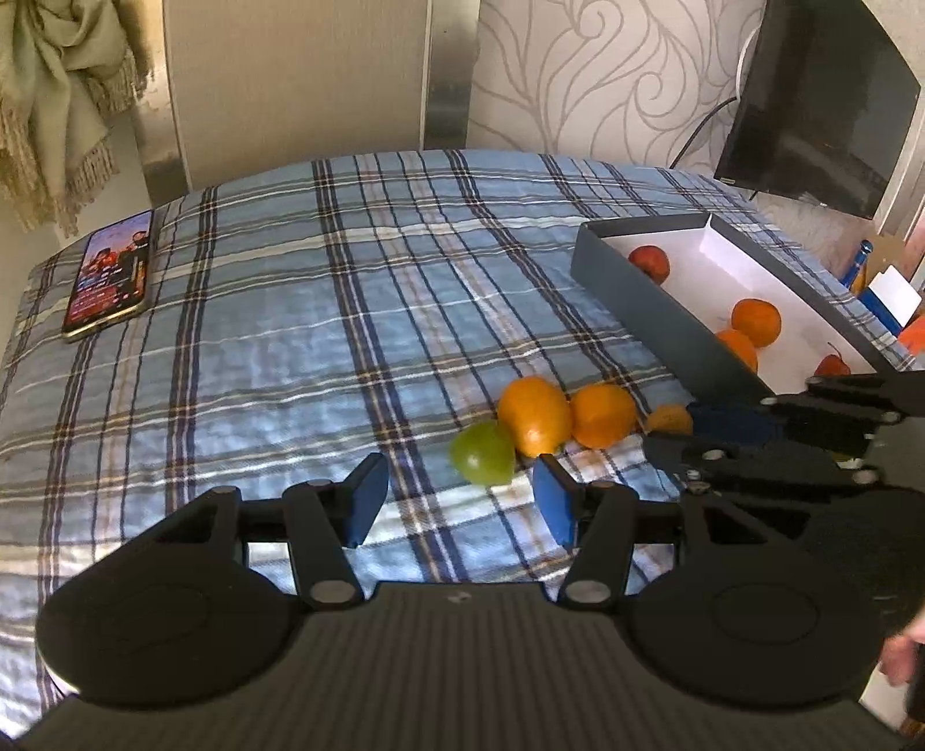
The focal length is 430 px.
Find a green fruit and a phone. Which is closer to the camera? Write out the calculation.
Green fruit: at (483, 449), depth ≈ 17.5 cm
Phone: at (110, 285), depth ≈ 24.5 cm
Depths: 17.5 < 24.5
Closer to the camera: green fruit
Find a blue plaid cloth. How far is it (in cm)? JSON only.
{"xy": [345, 308], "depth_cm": 25.4}
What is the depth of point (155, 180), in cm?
37.2
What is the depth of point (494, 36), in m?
0.431
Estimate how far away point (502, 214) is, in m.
0.357
